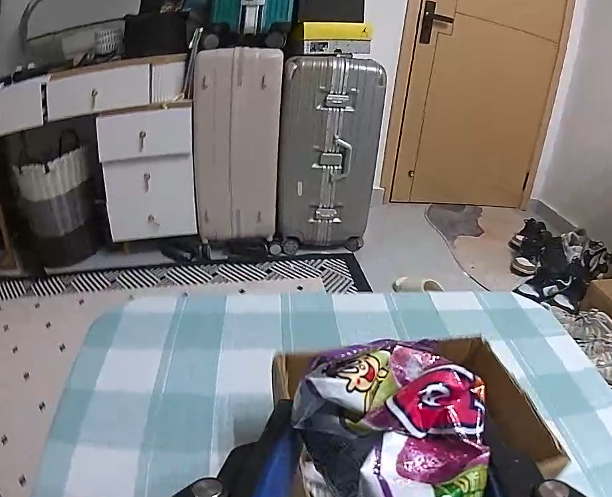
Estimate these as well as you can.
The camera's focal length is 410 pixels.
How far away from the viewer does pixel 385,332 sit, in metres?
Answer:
Its depth is about 0.507 metres.
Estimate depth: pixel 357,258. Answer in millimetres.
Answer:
The camera is 1635 millimetres from pixel 357,258.
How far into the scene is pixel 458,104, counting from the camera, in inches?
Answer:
74.8 inches.
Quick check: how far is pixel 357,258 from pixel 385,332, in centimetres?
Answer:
Close to 113.4 centimetres.
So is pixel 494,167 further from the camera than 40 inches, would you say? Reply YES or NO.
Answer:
YES
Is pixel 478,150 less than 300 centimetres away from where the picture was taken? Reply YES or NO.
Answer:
YES
